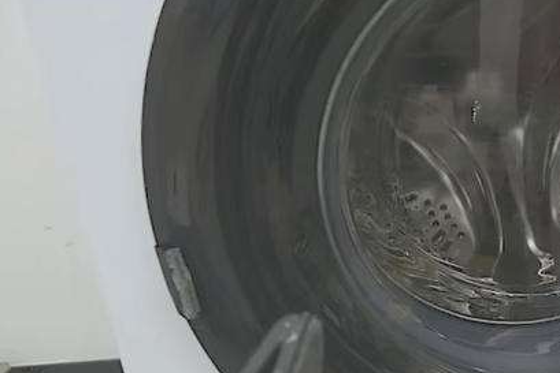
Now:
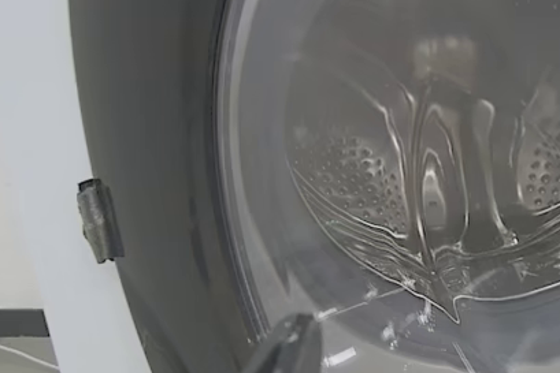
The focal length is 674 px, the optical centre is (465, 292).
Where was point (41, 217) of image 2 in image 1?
[116, 275]
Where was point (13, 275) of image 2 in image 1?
[73, 329]
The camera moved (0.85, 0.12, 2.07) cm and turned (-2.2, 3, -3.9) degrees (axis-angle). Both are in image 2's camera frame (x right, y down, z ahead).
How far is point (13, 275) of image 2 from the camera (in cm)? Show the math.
Same point in image 1: (73, 329)
Lens distortion: too large to triangulate
Estimated depth ≈ 105.5 cm
